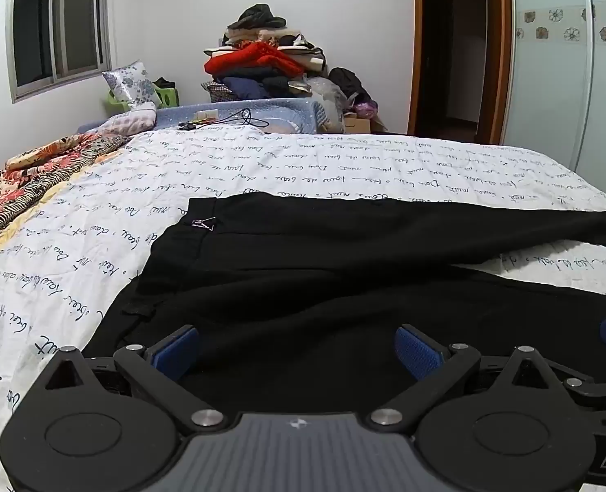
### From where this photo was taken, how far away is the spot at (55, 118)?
That's 1.64 m.

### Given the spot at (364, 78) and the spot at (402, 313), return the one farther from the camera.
The spot at (364, 78) is the more distant one.

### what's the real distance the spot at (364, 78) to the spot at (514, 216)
approx 2.65 m

